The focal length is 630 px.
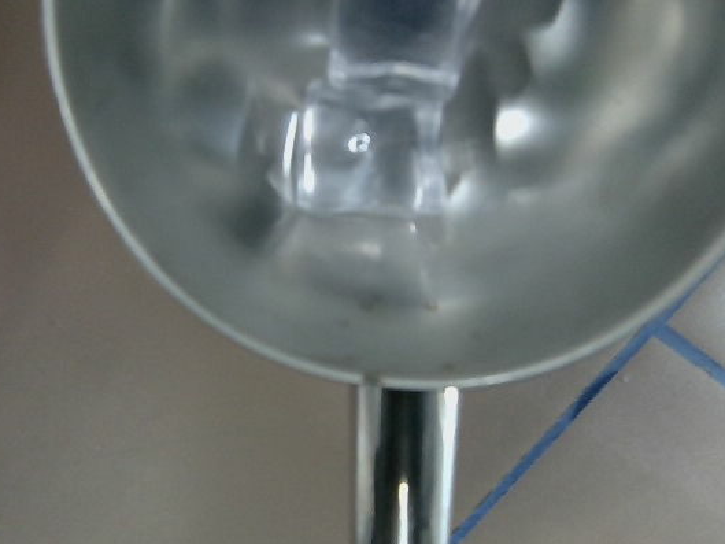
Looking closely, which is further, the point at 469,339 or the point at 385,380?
the point at 469,339

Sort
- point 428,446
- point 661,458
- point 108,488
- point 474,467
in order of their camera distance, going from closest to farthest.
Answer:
point 428,446 < point 108,488 < point 474,467 < point 661,458

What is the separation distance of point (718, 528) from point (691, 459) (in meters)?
0.09

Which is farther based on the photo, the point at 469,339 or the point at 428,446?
the point at 469,339

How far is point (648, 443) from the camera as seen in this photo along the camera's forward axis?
43.0cm

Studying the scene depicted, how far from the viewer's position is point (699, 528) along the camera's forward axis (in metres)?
0.48

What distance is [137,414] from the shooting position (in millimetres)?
332

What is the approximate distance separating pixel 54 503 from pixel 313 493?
0.474 feet

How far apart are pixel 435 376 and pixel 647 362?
318 mm

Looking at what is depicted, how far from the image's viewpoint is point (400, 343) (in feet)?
0.46

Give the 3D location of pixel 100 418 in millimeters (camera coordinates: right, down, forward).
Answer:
(-136, 76, 328)

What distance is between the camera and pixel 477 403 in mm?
380

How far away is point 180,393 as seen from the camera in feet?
1.09

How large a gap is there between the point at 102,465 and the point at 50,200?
15.2 centimetres

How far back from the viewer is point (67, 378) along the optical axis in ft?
1.03

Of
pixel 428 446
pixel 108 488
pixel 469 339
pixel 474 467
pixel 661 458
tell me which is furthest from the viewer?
pixel 661 458

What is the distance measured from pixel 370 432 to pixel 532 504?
353 millimetres

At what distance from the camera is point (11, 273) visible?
0.930 feet

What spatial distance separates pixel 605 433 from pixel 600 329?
298 mm

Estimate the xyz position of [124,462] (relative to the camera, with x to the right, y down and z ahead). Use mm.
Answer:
(-130, 103, 343)

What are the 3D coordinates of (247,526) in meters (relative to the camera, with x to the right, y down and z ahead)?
(-0.069, 0.153, 0.383)

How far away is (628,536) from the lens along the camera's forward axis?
467mm

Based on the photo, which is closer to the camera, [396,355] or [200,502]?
[396,355]
